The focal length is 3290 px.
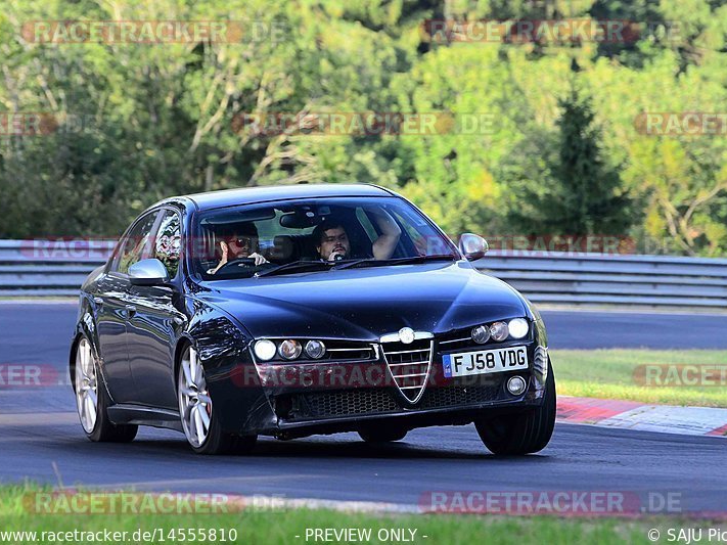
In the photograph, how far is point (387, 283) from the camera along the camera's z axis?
1834 centimetres

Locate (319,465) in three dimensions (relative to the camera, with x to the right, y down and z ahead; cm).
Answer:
(-23, 102, 1737)

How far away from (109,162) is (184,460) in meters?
57.8

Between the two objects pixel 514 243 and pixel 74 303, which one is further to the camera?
pixel 514 243

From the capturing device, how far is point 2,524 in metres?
12.8

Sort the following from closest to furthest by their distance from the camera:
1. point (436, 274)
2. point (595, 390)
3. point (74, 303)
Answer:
1. point (436, 274)
2. point (595, 390)
3. point (74, 303)

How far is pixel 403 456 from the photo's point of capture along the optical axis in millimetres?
18813

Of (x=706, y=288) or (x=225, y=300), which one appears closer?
(x=225, y=300)

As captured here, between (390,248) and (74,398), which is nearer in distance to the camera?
(390,248)

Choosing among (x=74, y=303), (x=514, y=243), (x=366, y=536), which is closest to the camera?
(x=366, y=536)

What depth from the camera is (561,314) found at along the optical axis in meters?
49.9

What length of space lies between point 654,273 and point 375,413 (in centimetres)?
3888

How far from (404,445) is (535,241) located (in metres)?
53.5

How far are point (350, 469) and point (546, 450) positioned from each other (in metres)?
2.94

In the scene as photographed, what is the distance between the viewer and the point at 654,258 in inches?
2204

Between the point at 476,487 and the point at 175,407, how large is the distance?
4.38m

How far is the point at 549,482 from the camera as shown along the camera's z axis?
618 inches

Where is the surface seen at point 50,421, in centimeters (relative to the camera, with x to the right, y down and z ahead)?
(-239, 114, 2515)

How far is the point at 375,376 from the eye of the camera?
1720cm

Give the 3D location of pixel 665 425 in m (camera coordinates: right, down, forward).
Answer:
(2.16, 1.10, 23.52)

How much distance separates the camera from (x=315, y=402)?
1741 centimetres

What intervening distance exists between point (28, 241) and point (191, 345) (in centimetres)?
3382

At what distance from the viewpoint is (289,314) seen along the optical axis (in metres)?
17.4
